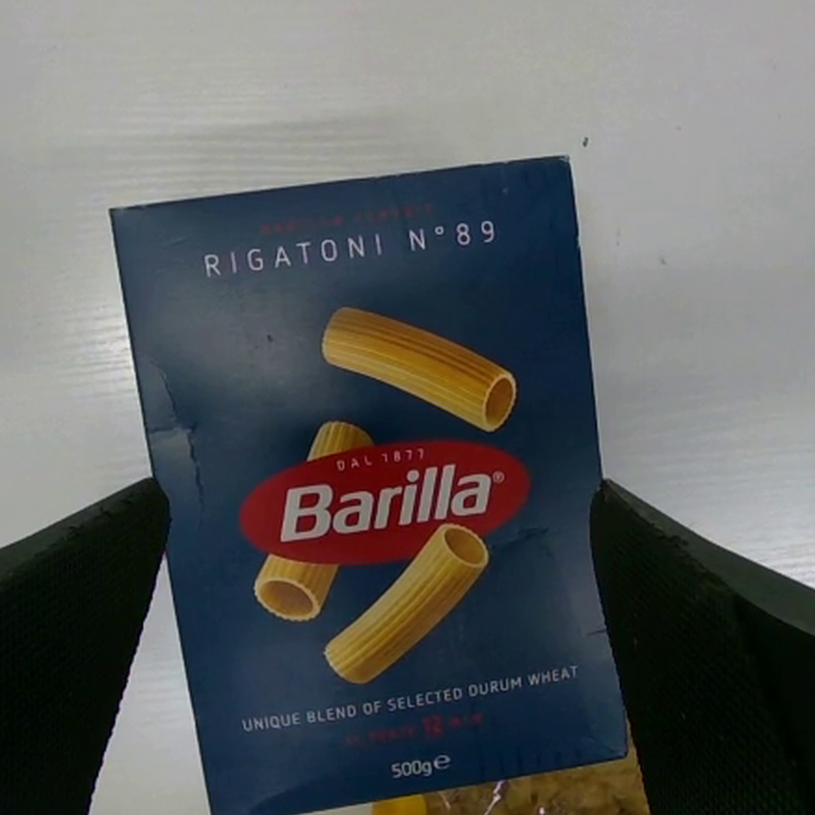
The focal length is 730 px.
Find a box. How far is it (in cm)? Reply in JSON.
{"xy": [367, 328], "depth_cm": 21.6}
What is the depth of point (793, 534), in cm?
31.6
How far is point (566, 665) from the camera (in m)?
0.233
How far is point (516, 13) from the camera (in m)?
0.287
